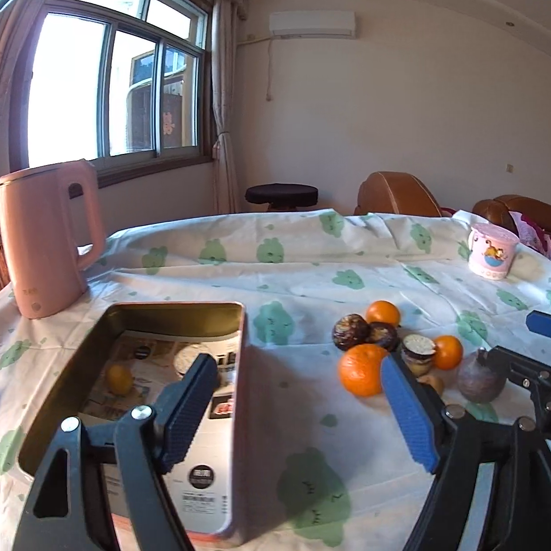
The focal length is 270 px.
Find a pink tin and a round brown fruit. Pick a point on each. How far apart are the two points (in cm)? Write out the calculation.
Pink tin: at (491, 244), depth ≈ 38.5 cm
Round brown fruit: at (351, 330), depth ≈ 24.8 cm
Difference across the image ≈ 31.4 cm
Depth difference = 38.5 - 24.8 = 13.7 cm
Distance = sqrt(difference across the image^2 + depth difference^2) = sqrt(31.4^2 + 13.7^2) = 34.3 cm
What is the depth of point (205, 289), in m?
0.34
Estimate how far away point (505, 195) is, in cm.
209.1
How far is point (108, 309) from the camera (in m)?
0.23
